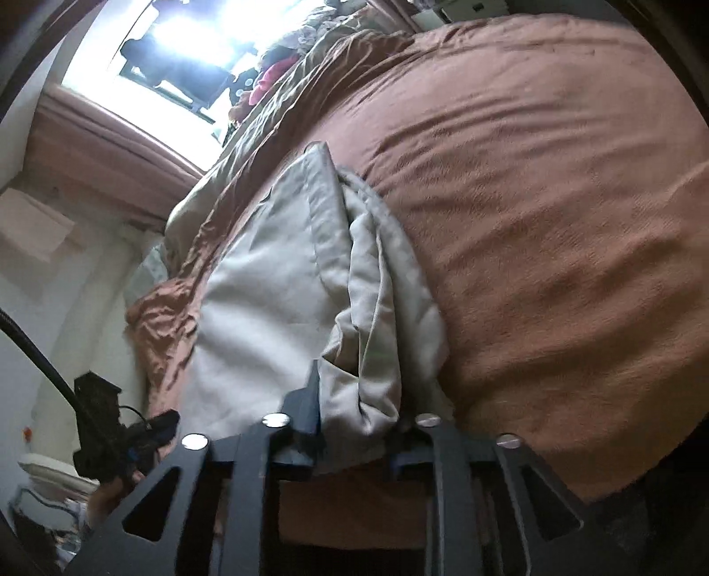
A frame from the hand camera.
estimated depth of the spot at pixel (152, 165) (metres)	1.22
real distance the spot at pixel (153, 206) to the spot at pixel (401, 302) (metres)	1.92
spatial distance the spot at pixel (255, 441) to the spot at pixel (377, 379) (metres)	0.05
